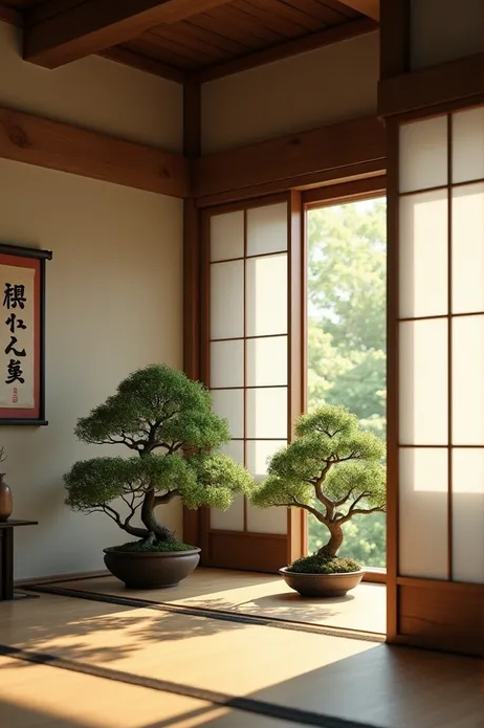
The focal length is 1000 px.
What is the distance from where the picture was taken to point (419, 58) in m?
4.11

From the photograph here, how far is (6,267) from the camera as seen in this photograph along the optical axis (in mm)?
5645

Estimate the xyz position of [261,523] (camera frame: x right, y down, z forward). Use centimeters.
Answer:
(12, 99, 626)

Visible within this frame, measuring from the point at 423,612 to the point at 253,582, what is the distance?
1909mm

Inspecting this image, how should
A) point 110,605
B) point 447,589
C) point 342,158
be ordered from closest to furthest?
point 447,589 < point 110,605 < point 342,158

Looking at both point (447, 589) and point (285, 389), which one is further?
point (285, 389)

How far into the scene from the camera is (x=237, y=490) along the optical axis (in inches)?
223

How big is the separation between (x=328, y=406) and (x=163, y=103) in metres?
2.56

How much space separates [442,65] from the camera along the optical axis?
4000mm

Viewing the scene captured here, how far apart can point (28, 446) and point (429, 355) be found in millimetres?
2630

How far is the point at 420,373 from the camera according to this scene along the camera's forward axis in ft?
13.3

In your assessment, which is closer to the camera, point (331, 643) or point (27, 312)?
point (331, 643)

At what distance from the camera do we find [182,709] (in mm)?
3017

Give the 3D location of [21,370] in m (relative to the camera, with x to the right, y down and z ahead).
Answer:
(-1.25, 0.04, 5.68)

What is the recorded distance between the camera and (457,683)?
337 cm

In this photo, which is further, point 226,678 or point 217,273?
point 217,273

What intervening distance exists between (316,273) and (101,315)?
7.46 metres

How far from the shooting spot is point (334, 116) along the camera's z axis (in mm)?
5950

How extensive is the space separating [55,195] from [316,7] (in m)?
1.87

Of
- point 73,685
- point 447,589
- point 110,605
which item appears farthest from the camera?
point 110,605

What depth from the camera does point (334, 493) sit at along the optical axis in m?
5.31

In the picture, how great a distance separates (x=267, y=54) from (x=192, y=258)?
4.53ft

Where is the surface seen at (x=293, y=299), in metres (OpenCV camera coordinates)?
(0.32, -0.40, 6.17)
